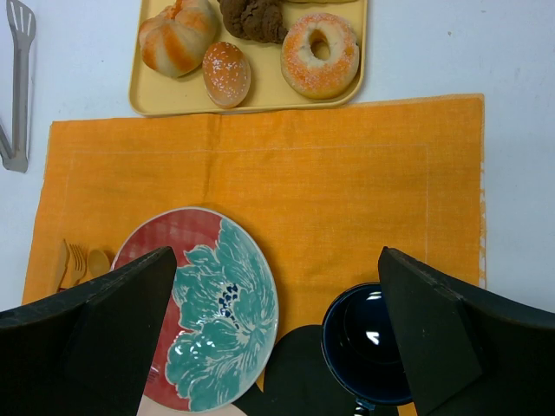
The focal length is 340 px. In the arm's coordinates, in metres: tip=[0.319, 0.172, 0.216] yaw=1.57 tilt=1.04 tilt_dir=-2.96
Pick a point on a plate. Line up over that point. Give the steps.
Plate: pixel (217, 340)
Where the gripper would land: (339, 257)
Offset right in the picture ≈ -0.134 m
Offset up in the picture ≈ -0.087 m
Picture right, in the arm's axes = (cos(yaw), sin(yaw)) = (cos(1.57), sin(1.57)) = (0.001, 1.000)
Picture up, in the arm's axes = (-sin(yaw), cos(yaw)) = (-1.000, 0.001)
Move = offset right · picture right + offset up · picture up = -0.134 · (0.001, 1.000) + (-0.087) · (-1.000, 0.001) = (0.087, -0.134) m
Target = tip + move = (0.319, 0.172) + (0.087, -0.134) = (0.406, 0.038) m
Distance to move = √(0.087² + (-0.134)²) = 0.160 m
Already lined up (within 0.02 m)? 0.160 ≥ 0.02, so no
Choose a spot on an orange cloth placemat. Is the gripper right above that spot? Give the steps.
Orange cloth placemat: pixel (328, 186)
Where the gripper would land: (339, 257)
Offset right in the picture ≈ -0.010 m
Offset up in the picture ≈ 0.074 m
Picture right, in the arm's axes = (cos(yaw), sin(yaw)) = (cos(1.57), sin(1.57)) = (0.001, 1.000)
Picture up, in the arm's axes = (-sin(yaw), cos(yaw)) = (-1.000, 0.001)
Move = offset right · picture right + offset up · picture up = -0.010 · (0.001, 1.000) + 0.074 · (-1.000, 0.001) = (-0.074, -0.010) m
Target = tip + move = (0.319, 0.172) + (-0.074, -0.010) = (0.245, 0.162) m
Distance to move = √((-0.074)² + (-0.010)²) = 0.075 m
Lined up (within 0.02 m)? 0.075 ≥ 0.02, so no
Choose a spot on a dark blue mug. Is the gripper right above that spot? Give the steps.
Dark blue mug: pixel (359, 344)
Where the gripper would land: (339, 257)
Offset right in the picture ≈ 0.016 m
Offset up in the picture ≈ -0.083 m
Picture right, in the arm's axes = (cos(yaw), sin(yaw)) = (cos(1.57), sin(1.57)) = (0.001, 1.000)
Picture up, in the arm's axes = (-sin(yaw), cos(yaw)) = (-1.000, 0.001)
Move = offset right · picture right + offset up · picture up = 0.016 · (0.001, 1.000) + (-0.083) · (-1.000, 0.001) = (0.083, 0.016) m
Target = tip + move = (0.319, 0.172) + (0.083, 0.016) = (0.402, 0.188) m
Distance to move = √(0.083² + 0.016²) = 0.085 m
Lined up (within 0.02 m)? 0.085 ≥ 0.02, so no
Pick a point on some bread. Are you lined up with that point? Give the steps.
Bread: pixel (176, 38)
Where the gripper would land: (339, 257)
Offset right in the picture ≈ -0.173 m
Offset up in the picture ≈ 0.255 m
Picture right, in the arm's axes = (cos(yaw), sin(yaw)) = (cos(1.57), sin(1.57)) = (0.001, 1.000)
Picture up, in the arm's axes = (-sin(yaw), cos(yaw)) = (-1.000, 0.001)
Move = offset right · picture right + offset up · picture up = -0.173 · (0.001, 1.000) + 0.255 · (-1.000, 0.001) = (-0.255, -0.173) m
Target = tip + move = (0.319, 0.172) + (-0.255, -0.173) = (0.064, -0.001) m
Distance to move = √((-0.255)² + (-0.173)²) = 0.308 m
Lined up (within 0.02 m)? 0.308 ≥ 0.02, so no
